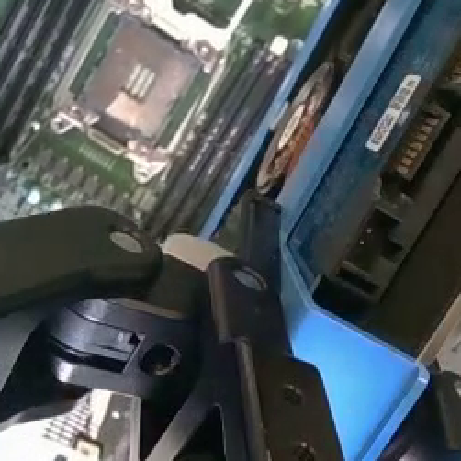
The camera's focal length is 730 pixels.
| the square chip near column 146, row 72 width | 5.1 cm. |
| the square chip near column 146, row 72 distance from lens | 44.1 cm. |
